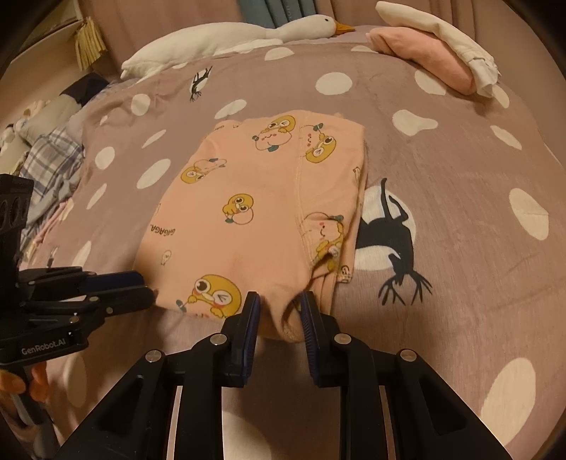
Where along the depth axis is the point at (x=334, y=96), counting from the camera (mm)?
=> About 292 millimetres.
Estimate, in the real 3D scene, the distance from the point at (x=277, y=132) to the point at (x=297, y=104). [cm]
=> About 15.7 centimetres.
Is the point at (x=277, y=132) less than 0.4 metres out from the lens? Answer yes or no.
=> Yes.
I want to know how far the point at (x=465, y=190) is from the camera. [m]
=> About 0.146 metres.
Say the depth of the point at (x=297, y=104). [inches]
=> About 11.8 inches.
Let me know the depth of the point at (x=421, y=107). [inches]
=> About 9.1 inches.
